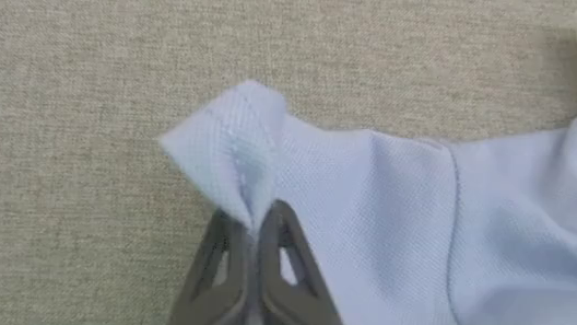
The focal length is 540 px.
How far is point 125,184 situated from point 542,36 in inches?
6.20

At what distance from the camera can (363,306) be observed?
0.144 metres

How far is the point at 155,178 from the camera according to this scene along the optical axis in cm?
15.6

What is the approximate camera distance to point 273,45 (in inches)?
7.07

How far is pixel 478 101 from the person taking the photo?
7.34 inches

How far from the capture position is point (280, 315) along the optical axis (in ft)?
0.251

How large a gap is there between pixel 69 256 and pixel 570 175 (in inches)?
5.99

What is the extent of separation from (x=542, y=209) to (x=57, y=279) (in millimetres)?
143

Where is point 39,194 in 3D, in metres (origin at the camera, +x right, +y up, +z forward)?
(-0.072, -0.009, 0.148)

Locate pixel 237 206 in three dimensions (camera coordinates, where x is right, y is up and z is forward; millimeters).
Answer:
(-9, -8, 95)

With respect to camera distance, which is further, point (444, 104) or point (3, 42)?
point (444, 104)

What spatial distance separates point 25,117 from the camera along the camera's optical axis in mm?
155

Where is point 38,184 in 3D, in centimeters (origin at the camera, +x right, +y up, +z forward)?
(-7.3, -0.6, 14.9)

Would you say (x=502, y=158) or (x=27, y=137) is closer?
(x=27, y=137)

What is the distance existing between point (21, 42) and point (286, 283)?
0.430 ft

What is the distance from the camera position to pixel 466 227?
0.520 ft

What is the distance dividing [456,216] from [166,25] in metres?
0.109

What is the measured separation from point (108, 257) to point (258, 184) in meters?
0.069

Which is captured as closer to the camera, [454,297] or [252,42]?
[454,297]

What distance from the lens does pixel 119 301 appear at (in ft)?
0.468

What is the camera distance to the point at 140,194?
153mm
